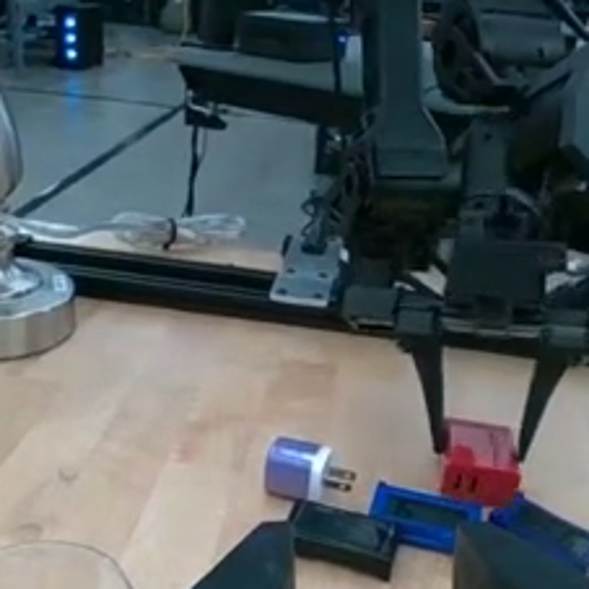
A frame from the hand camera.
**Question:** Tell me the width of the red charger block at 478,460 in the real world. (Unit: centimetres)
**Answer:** 4.2 cm

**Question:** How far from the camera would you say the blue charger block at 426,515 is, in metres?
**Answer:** 0.476 m

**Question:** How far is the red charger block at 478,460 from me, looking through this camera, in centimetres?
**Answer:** 49.2 cm

